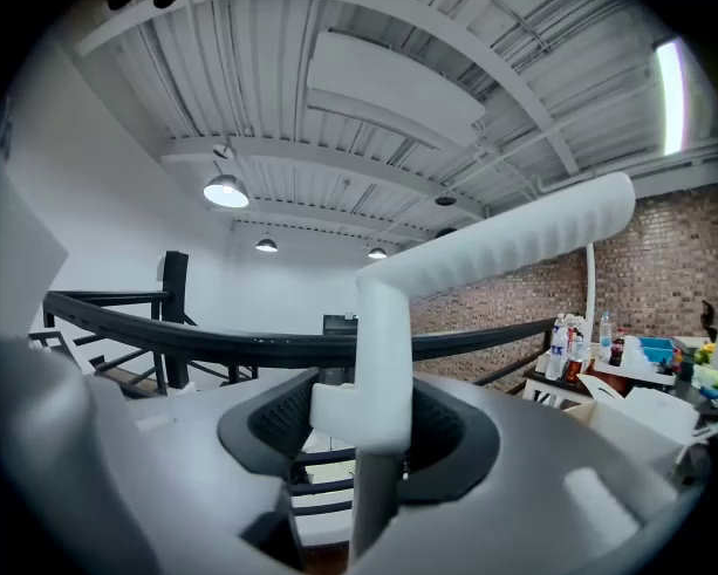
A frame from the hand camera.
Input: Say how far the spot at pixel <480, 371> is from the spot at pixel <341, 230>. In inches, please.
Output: Roughly 205.6 in.
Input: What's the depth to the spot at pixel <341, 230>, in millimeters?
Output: The spot at pixel <341, 230> sits about 5433 mm away.
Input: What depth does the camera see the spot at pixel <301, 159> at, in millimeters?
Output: The camera is 1908 mm from the spot at pixel <301, 159>.
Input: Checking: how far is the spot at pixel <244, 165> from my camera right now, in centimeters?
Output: About 229.2 cm from the camera.
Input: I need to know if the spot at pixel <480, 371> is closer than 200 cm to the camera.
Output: Nope.
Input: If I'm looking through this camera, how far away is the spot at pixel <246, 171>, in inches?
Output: 96.5 in or so.
